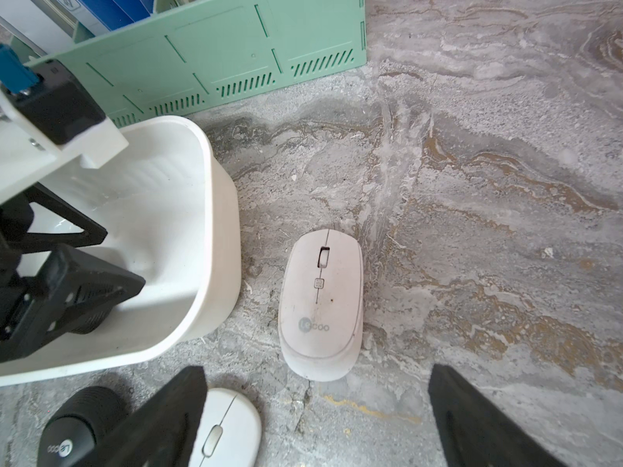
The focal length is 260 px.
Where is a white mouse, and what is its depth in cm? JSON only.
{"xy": [320, 315], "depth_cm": 17.4}
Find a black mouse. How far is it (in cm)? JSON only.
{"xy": [94, 411], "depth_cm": 19.6}
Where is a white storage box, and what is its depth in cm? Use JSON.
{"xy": [161, 198], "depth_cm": 26.8}
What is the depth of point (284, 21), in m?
0.216
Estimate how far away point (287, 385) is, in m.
0.196
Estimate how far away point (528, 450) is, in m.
0.056
